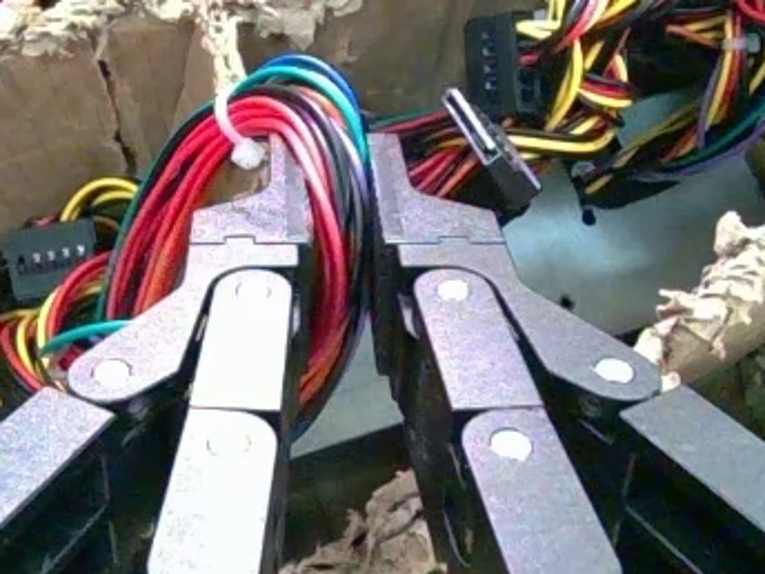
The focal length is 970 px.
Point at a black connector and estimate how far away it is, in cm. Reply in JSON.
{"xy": [510, 174], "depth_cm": 17.5}
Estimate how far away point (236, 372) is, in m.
0.094
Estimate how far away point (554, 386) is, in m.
0.096
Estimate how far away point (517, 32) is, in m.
0.177
